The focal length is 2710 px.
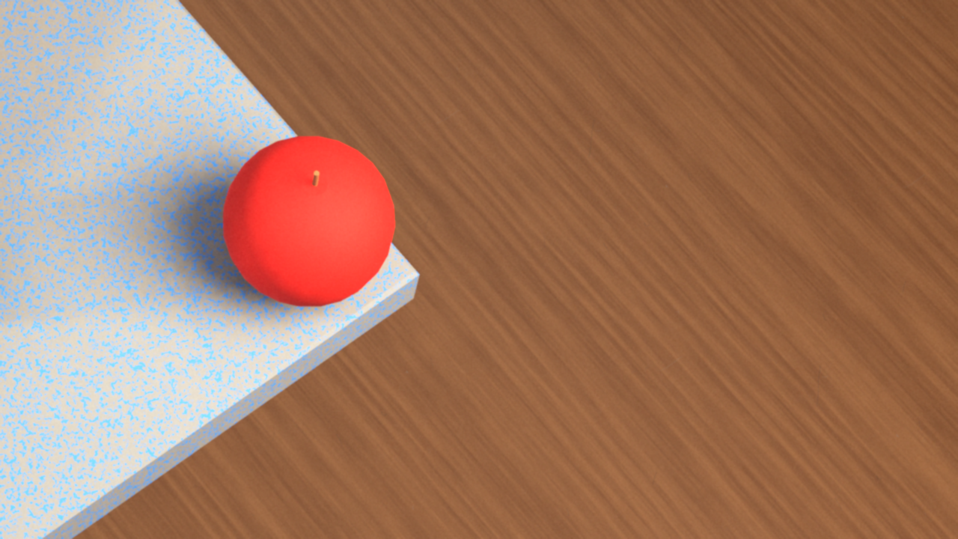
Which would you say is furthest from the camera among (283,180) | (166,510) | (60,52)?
(166,510)

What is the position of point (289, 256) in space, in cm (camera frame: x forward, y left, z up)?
(120.1, 8.4, 0.6)

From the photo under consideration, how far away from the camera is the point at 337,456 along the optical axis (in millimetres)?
2252

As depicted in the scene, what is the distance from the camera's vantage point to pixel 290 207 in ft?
3.935

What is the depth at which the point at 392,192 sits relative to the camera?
2.369m

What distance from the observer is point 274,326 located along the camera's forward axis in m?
1.250

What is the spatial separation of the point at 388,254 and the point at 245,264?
6.7cm

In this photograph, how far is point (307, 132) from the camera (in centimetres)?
238.5

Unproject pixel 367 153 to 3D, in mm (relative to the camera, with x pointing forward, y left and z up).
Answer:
(2384, 98, 102)

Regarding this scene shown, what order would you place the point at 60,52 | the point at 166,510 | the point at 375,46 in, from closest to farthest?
1. the point at 60,52
2. the point at 166,510
3. the point at 375,46

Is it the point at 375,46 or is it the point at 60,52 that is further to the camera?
the point at 375,46

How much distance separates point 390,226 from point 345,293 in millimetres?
36

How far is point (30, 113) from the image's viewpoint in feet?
4.209

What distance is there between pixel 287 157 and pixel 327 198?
28 mm

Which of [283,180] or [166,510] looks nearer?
[283,180]

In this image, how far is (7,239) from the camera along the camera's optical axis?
1.252 metres

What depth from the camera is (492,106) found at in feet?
7.944

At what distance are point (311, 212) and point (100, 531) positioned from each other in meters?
1.051

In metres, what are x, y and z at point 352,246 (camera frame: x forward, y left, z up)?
(1.206, 0.056, 0.010)

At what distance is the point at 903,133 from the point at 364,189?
1330mm

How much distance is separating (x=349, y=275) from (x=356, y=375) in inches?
42.45

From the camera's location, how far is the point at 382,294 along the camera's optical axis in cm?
126.5

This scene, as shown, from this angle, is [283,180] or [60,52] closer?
[283,180]
